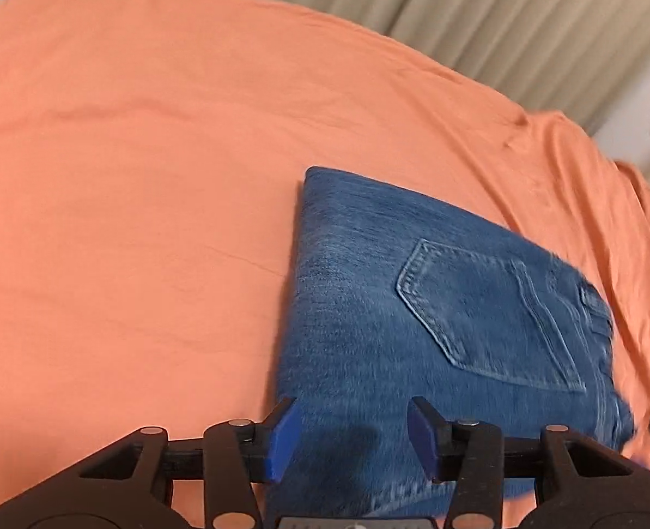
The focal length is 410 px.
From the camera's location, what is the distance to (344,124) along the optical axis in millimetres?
445

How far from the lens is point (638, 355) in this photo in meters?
0.405

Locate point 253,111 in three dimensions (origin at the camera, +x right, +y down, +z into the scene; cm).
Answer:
(-7.2, -15.2, 38.6)

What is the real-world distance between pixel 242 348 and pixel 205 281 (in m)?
0.049

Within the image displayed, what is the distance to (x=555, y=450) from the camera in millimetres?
76

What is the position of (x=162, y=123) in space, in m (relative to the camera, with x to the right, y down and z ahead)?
(-0.137, -0.121, 0.315)

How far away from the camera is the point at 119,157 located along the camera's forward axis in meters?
0.271

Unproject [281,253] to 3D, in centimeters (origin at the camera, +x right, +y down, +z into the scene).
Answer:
(-2.9, -0.7, 27.4)

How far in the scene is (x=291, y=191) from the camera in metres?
0.321

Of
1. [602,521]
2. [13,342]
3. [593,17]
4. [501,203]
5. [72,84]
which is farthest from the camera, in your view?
[593,17]

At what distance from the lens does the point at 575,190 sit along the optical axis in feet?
2.032

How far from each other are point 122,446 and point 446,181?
0.435m

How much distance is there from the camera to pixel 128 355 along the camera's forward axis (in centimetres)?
18.6

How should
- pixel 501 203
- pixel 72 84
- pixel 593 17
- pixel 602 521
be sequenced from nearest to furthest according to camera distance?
pixel 602 521 < pixel 72 84 < pixel 501 203 < pixel 593 17

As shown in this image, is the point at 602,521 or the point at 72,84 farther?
the point at 72,84

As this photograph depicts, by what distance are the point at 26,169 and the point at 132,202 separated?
0.088 metres

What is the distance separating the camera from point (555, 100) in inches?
54.97

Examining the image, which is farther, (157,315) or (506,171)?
(506,171)

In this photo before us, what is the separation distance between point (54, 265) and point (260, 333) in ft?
0.420

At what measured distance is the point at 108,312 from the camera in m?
0.196

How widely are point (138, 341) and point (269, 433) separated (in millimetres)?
120

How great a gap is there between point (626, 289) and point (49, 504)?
65.8 cm

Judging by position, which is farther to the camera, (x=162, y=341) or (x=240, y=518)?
(x=162, y=341)
